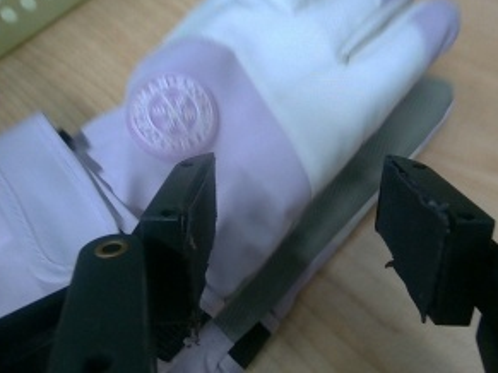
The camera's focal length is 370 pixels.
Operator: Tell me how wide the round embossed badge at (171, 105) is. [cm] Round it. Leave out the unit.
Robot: 3
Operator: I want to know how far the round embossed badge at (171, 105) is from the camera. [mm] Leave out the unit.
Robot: 122
